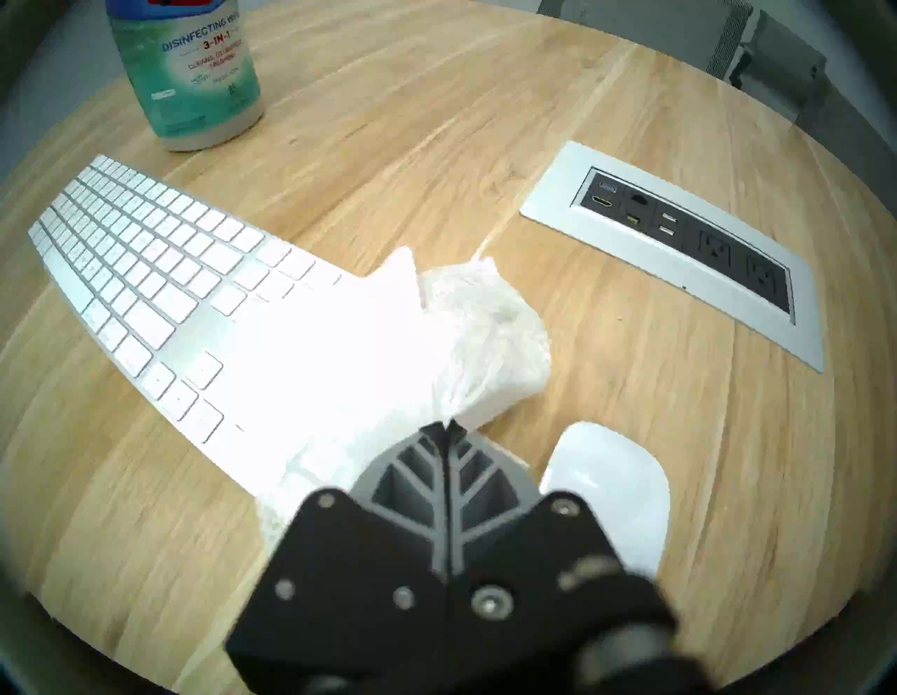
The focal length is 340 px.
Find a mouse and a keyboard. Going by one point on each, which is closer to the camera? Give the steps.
Mouse: pixel (596, 464), depth ≈ 14.0 cm
Keyboard: pixel (160, 273), depth ≈ 18.6 cm
Compare the depths: 14.0 < 18.6
Closer: mouse
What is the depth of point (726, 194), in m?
0.268
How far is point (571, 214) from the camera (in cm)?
23.4
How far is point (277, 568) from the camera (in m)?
0.053
